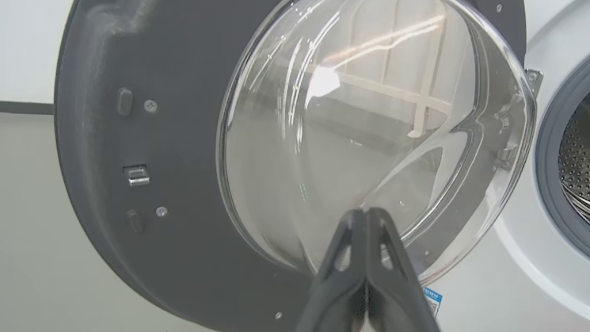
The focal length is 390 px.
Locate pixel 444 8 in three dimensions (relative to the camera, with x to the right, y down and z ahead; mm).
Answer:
(130, -138, 320)

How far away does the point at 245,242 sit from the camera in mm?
341

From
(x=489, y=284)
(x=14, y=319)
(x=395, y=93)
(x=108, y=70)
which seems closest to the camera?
(x=108, y=70)

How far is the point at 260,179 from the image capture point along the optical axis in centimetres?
31.4

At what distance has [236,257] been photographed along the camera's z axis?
342 mm

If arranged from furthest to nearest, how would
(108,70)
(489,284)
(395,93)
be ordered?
(489,284), (395,93), (108,70)

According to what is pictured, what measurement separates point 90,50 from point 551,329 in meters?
0.676

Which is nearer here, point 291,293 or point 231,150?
point 231,150

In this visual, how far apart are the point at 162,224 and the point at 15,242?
0.895 meters

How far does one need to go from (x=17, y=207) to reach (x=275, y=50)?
1.117 metres

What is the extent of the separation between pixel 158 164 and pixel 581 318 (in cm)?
60.6

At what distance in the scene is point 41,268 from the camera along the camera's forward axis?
917 millimetres

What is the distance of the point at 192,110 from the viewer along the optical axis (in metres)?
0.278

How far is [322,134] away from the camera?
0.316m

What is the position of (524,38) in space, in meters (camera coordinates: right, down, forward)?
(0.270, -0.152, 0.415)

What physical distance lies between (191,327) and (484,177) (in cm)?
62.9

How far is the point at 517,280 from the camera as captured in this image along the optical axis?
0.548 meters

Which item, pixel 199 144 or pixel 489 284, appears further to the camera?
pixel 489 284

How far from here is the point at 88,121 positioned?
0.252 metres

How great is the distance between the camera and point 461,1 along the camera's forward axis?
324 millimetres

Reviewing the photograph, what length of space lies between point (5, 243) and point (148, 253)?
2.930 ft

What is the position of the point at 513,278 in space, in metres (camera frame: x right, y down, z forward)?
(0.348, 0.181, 0.552)
